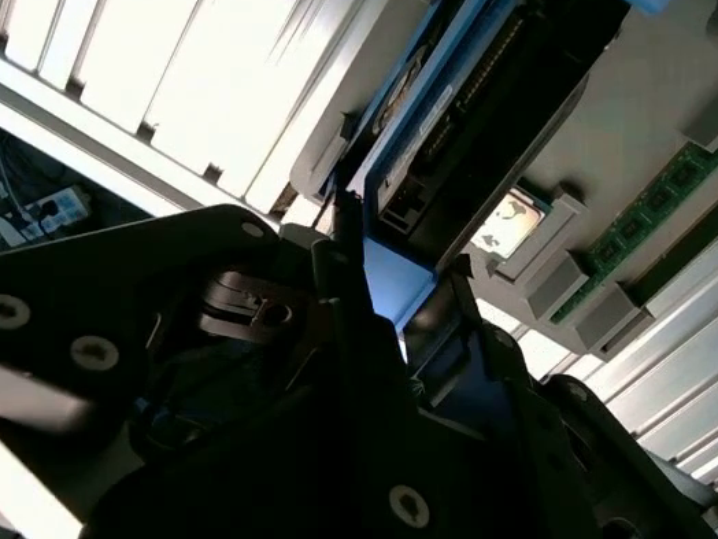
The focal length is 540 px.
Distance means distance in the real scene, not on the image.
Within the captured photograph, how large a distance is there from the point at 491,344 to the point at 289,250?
4.7 cm

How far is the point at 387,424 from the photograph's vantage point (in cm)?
7.5

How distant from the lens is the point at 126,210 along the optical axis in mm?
1186

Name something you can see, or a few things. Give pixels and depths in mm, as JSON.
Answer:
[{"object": "disk", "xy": [491, 122], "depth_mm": 114}]

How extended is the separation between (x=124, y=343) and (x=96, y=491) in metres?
0.018

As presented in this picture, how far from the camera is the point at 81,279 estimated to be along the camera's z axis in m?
0.077

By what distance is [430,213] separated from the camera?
0.127 metres

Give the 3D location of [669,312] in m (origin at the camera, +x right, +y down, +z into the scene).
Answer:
(0.179, 0.025, 0.317)

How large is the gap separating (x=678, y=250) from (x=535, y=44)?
8.86 inches

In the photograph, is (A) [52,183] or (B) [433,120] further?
(A) [52,183]

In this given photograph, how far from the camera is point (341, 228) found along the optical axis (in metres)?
0.126

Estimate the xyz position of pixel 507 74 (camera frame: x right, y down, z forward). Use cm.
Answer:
(3.0, -3.9, 11.0)

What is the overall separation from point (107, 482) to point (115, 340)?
0.058 ft

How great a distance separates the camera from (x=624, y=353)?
0.333 metres

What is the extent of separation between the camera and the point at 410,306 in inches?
5.31

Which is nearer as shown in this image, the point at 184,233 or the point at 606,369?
the point at 184,233

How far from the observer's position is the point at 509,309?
0.311m

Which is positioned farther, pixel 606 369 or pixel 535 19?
pixel 606 369
